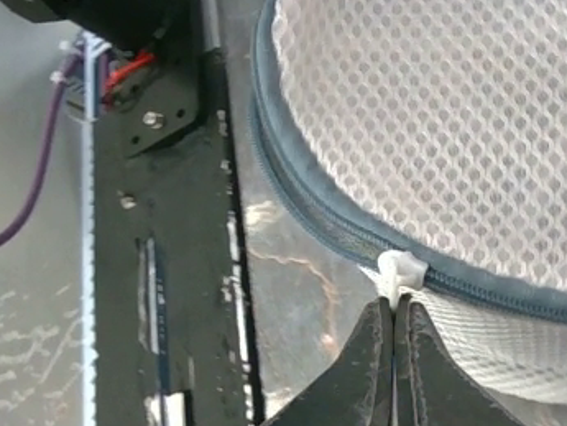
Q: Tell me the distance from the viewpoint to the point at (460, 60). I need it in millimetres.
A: 165 millimetres
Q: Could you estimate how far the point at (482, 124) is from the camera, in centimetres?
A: 15.6 centimetres
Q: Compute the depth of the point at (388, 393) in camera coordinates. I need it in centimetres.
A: 9.6 centimetres
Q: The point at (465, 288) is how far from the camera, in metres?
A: 0.141 metres
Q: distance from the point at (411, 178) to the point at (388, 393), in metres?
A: 0.068 metres
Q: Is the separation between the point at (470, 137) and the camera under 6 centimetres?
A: no
